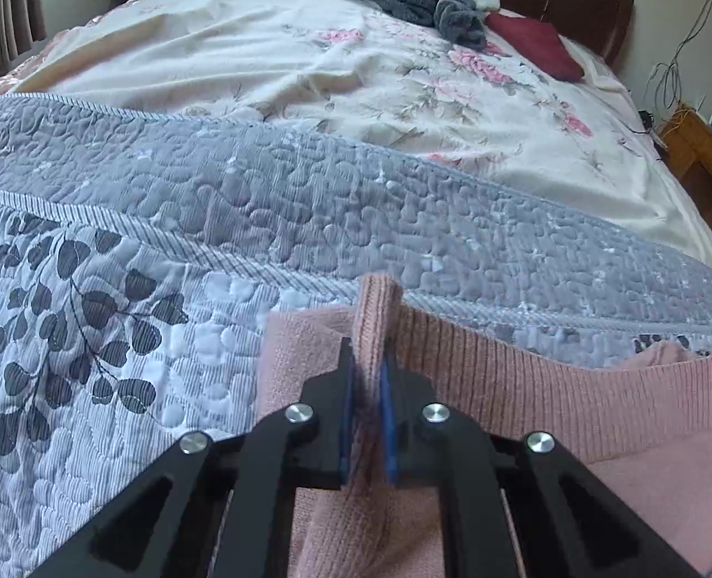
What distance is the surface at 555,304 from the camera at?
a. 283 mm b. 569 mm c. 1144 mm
a. 283 mm

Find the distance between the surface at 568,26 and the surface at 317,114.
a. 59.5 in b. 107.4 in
a. 59.5 in

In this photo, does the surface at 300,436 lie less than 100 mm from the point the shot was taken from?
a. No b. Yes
b. Yes

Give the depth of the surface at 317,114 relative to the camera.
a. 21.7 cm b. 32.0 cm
b. 32.0 cm

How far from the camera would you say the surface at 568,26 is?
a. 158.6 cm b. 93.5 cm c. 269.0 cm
b. 93.5 cm

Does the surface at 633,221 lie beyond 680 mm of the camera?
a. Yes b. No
b. No

